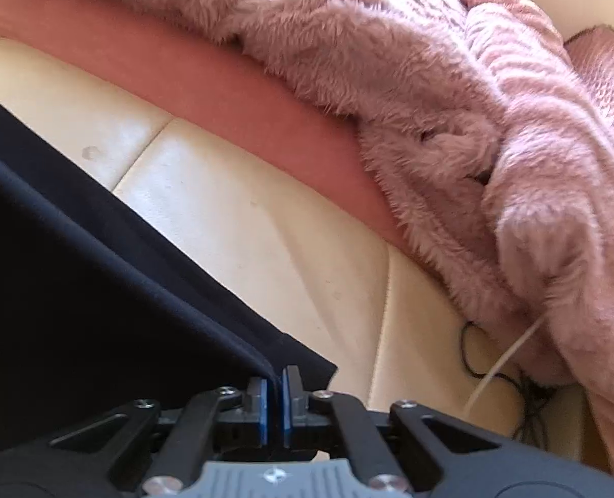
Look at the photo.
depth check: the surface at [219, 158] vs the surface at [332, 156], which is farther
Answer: the surface at [332, 156]
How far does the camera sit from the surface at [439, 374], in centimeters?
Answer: 27.8 cm
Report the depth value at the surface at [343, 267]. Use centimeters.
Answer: 27.6 cm
